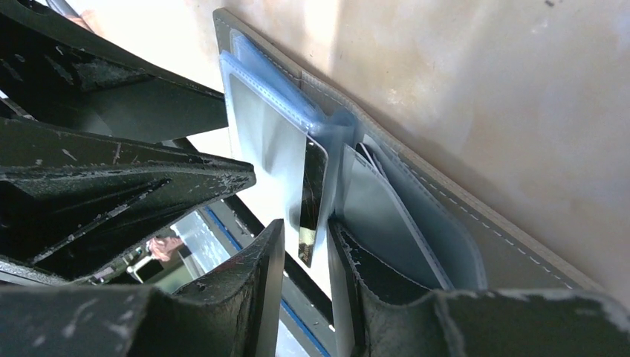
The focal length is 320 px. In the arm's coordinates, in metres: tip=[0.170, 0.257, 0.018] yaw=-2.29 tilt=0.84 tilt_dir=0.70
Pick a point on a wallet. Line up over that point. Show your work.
Wallet: at (337, 170)
Going straight down, the gripper lands at: (306, 225)
Offset right in the image ≈ 0.016 m
Offset up in the image ≈ 0.044 m
Image right, in the arm's axes = (cos(yaw), sin(yaw)) = (cos(-2.29), sin(-2.29)) = (-0.659, -0.752)
Image up, in the arm's axes = (-sin(yaw), cos(yaw)) = (0.752, -0.659)
Move = offset right × image right + offset up × image up = 0.016 × (-0.659, -0.752) + 0.044 × (0.752, -0.659) = (0.023, -0.041) m
Goal = tip + move = (0.170, 0.257) + (0.023, -0.041) = (0.193, 0.216) m
Distance to move = √(0.023² + (-0.041)²) = 0.047 m
Lined up before moving (within 0.02 m)? 0.047 ≥ 0.02, so no
